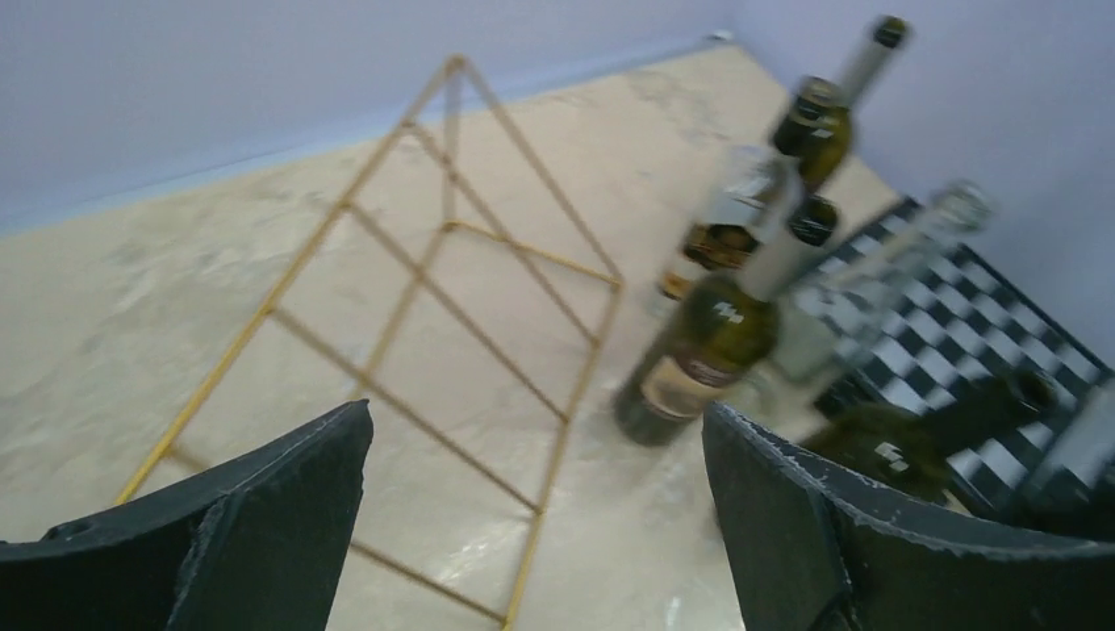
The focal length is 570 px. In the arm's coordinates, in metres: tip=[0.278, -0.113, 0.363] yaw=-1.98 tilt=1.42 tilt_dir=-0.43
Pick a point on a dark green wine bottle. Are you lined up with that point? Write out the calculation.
Dark green wine bottle: pixel (718, 335)
Going straight down, the gripper lands at: (474, 594)
Gap right in the image ≈ 0.138 m
Gap up in the image ≈ 0.134 m
Image right, in the arm's axes = (cos(yaw), sin(yaw)) = (cos(-1.98), sin(-1.98)) = (-0.398, -0.917)
Image up, in the arm's axes = (-sin(yaw), cos(yaw)) = (0.917, -0.398)
Move = gap right · image right + gap up · image up = 0.138 · (-0.398, -0.917) + 0.134 · (0.917, -0.398) = (0.068, -0.180) m
New position = tip + move = (0.278, -0.113) + (0.068, -0.180) = (0.346, -0.293) m
Distance to move = √(0.068² + (-0.180)²) = 0.192 m
Lined up (within 0.02 m)? 0.192 ≥ 0.02, so no
